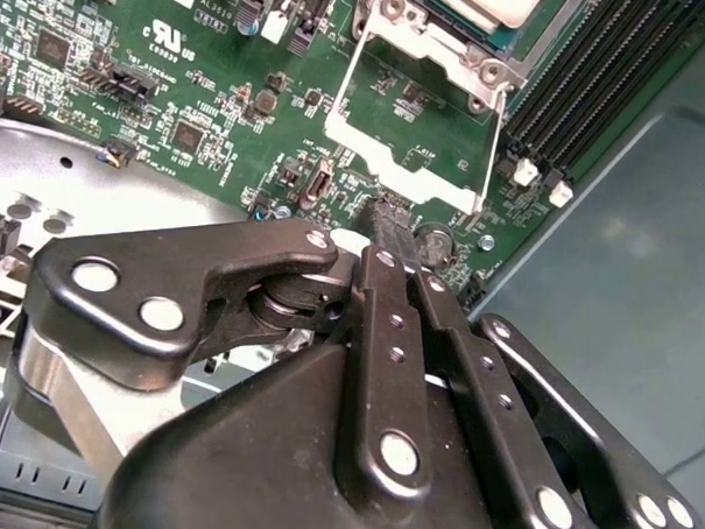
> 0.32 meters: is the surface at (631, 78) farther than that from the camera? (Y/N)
N
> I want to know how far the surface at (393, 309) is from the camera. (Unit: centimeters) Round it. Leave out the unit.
10
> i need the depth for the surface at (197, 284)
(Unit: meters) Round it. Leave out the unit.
0.08
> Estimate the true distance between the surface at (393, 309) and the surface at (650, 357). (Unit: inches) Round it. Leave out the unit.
4
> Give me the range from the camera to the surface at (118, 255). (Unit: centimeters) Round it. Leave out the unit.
8
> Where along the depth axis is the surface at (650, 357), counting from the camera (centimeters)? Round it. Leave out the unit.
15
